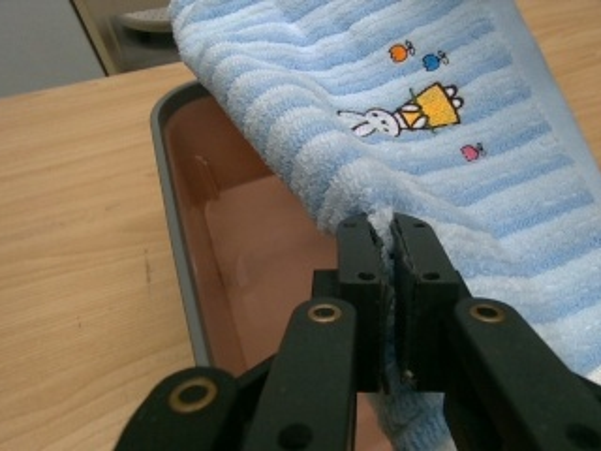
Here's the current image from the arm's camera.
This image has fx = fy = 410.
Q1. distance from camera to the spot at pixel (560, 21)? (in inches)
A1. 19.7 in

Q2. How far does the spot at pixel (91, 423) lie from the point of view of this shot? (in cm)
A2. 22.4 cm

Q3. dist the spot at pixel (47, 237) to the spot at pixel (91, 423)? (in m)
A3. 0.150 m

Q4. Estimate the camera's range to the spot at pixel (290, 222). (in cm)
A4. 30.3 cm

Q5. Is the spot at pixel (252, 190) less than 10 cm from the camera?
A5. No

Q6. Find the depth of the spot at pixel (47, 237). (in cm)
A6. 31.4 cm

